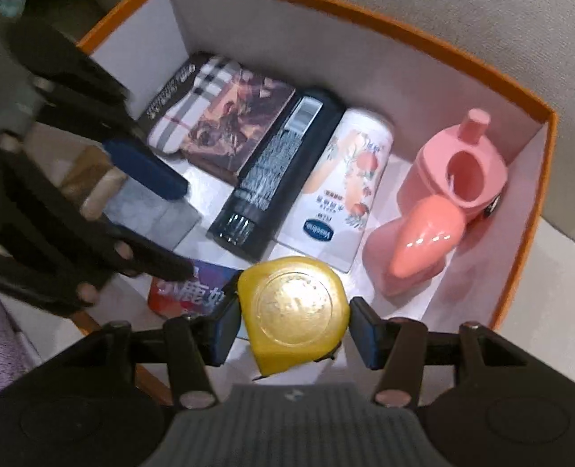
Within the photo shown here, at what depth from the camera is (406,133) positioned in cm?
22.8

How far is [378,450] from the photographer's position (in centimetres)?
4.4

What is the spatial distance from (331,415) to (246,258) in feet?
0.62

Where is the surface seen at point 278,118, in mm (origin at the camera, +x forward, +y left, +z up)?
(246, 7, 86)

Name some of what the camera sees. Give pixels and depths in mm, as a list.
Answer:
- black carton [275,174]: 229 mm
- plaid-covered book [213,116]: 258 mm
- pink container [467,174]: 180 mm
- pink pump bottle [418,245]: 138 mm
- white lotion tube [342,187]: 233 mm
- yellow tape-measure-like case [297,303]: 145 mm

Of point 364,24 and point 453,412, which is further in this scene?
point 364,24

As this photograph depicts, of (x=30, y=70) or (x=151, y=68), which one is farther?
(x=151, y=68)

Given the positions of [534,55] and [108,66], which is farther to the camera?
[108,66]

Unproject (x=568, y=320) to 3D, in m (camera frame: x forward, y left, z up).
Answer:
(0.209, -0.236, -0.073)

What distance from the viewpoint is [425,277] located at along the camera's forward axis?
188 millimetres

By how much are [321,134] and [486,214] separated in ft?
0.41

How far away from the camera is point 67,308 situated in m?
0.12

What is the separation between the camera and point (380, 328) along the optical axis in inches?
4.15

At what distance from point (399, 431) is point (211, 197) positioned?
0.783 ft

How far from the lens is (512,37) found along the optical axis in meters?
0.16

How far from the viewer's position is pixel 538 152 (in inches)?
5.42

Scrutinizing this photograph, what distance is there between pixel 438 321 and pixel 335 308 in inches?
3.25

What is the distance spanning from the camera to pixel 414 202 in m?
0.21
